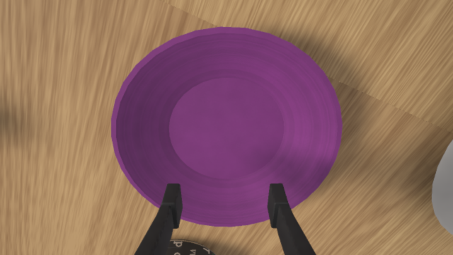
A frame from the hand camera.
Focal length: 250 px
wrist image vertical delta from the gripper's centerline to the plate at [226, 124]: Up by 20mm
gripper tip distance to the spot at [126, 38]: 110mm
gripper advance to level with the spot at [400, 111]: 53mm
